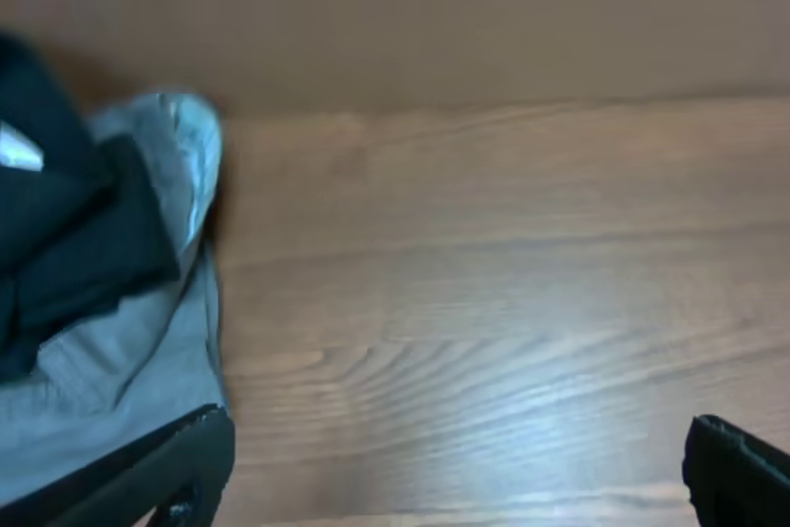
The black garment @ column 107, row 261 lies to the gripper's left.
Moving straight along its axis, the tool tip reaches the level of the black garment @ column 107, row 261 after 20 cm.
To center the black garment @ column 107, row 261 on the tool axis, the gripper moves 23 cm left and 6 cm down.
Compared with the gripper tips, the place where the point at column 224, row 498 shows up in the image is lower.
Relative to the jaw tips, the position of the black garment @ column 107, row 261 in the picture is higher.
